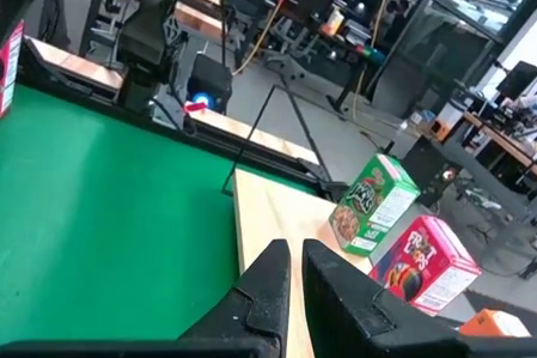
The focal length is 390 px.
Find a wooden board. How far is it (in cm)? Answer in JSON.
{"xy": [280, 213], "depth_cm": 53.2}
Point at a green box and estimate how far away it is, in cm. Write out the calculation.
Pixel: (383, 192)
Opposite edges: (350, 188), (393, 224)
Size in the image = sqrt((393 - 350)^2 + (224 - 188)^2) = 56 px
Real size ≈ 7.6 cm
Depth = focal length * real size / size in the image = 390 * 7.6 / 56 = 52.9 cm
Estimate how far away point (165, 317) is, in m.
0.365
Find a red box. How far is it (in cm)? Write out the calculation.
Pixel: (426, 268)
Opposite edges: (397, 240), (458, 295)
Size in the image = sqrt((458 - 397)^2 + (295 - 240)^2) = 82 px
Real size ≈ 8.2 cm
Depth = focal length * real size / size in the image = 390 * 8.2 / 82 = 39.0 cm
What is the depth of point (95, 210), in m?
0.435
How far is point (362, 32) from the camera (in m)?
4.306
